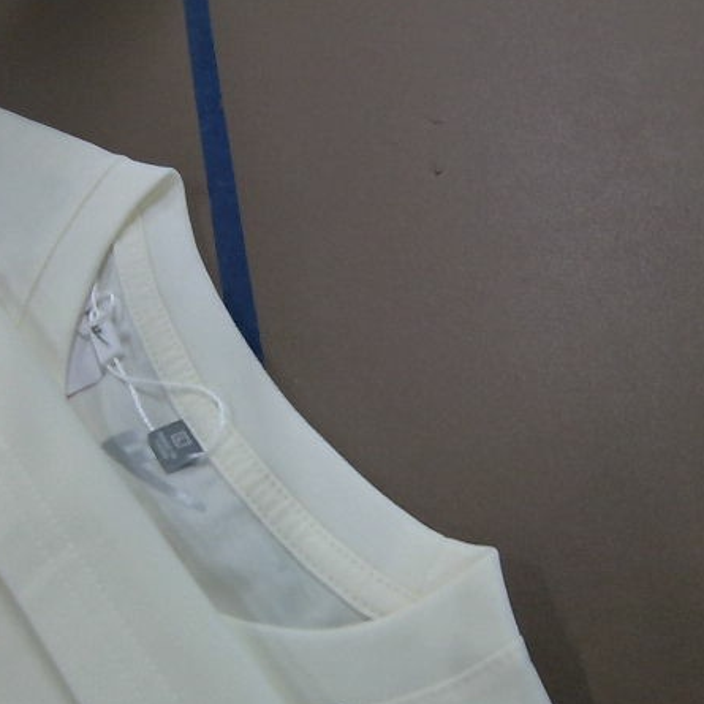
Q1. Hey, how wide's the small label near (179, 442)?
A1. A grasp on the small label near (179, 442) requires a jaw opening of about 0.5 in.

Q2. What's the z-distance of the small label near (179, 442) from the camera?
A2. Looking through the camera, the small label near (179, 442) is about 8.9 in away.

